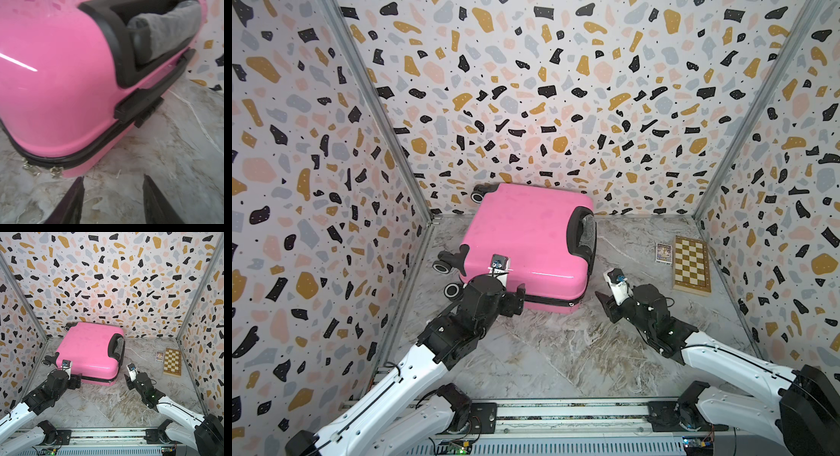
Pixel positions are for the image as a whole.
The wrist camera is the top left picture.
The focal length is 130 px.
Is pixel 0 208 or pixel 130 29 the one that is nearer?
pixel 130 29

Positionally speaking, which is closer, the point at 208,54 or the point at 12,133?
the point at 12,133

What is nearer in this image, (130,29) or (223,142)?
(130,29)

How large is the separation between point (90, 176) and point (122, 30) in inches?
8.91

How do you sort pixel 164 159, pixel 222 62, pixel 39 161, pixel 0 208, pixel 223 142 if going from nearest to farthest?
pixel 39 161
pixel 0 208
pixel 164 159
pixel 223 142
pixel 222 62

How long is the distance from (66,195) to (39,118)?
56 mm

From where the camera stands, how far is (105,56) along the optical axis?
10.0 centimetres

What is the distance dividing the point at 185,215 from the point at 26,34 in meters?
0.30

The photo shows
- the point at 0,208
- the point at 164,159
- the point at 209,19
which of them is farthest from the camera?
the point at 209,19

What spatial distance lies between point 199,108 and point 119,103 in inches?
13.29

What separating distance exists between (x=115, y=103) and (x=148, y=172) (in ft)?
0.58

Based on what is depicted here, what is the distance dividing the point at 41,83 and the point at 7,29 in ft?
0.13

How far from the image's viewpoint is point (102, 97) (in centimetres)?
11.5

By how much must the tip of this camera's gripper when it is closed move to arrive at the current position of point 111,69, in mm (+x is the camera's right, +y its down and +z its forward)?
(-2, -84, 10)

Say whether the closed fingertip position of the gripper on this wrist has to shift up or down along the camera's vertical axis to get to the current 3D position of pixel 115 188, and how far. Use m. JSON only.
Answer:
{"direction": "down", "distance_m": 0.079}

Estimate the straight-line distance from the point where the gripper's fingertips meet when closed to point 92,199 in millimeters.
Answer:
154

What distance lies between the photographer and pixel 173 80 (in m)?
0.20

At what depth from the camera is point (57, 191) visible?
220mm

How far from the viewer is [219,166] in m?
0.26

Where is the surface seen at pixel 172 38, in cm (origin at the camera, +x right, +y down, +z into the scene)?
(6.4, -7.3, 13.2)

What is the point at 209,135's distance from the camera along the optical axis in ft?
1.02

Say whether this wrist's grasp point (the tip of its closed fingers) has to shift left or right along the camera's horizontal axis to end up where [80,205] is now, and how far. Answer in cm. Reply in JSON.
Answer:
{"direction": "left", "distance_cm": 2.3}

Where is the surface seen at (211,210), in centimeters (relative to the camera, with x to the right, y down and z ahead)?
(17.3, 15.9, 21.7)

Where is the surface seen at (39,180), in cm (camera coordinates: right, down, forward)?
(-13.0, 11.5, 22.8)

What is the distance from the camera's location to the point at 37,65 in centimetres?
8.3

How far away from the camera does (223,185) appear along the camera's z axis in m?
0.24

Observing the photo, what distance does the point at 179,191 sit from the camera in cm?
23.2
